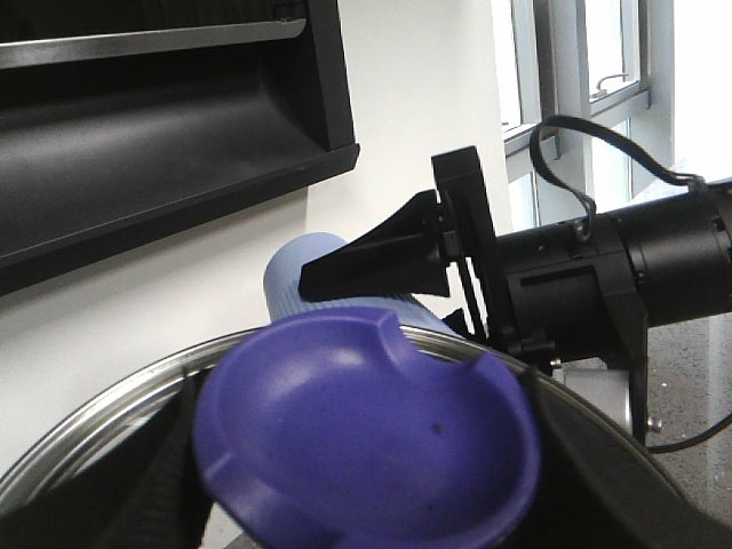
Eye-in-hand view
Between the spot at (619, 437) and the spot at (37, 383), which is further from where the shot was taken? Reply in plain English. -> The spot at (37, 383) sits farther back.
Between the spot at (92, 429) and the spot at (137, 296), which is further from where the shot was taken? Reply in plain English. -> The spot at (137, 296) sits farther back.
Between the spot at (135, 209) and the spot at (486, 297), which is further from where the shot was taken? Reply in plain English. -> The spot at (135, 209) sits farther back.
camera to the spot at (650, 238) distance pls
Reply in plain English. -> 0.234 meters, roughly.
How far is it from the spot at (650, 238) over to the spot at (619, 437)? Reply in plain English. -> Looks like 0.137 meters.
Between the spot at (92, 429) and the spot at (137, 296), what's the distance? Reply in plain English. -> Somewhere around 0.305 meters.
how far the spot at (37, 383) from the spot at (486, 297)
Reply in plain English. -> Just about 0.324 meters.
